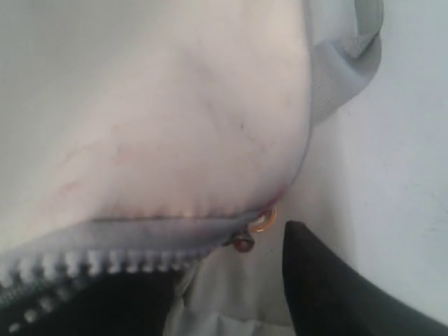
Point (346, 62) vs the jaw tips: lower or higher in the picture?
higher

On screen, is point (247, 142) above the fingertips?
yes

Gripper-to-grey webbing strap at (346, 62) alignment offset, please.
right 0.077m and up 0.048m

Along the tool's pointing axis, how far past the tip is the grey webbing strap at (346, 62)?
roughly 0.128m

